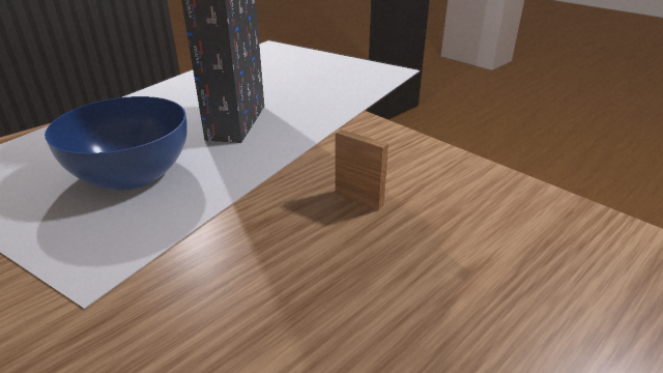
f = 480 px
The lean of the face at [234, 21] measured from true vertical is 0 degrees.
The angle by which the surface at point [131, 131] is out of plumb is 33 degrees.
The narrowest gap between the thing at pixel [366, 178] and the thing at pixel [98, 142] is 17.4cm.
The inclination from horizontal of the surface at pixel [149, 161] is 77 degrees.
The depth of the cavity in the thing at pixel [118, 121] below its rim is 6.3cm.
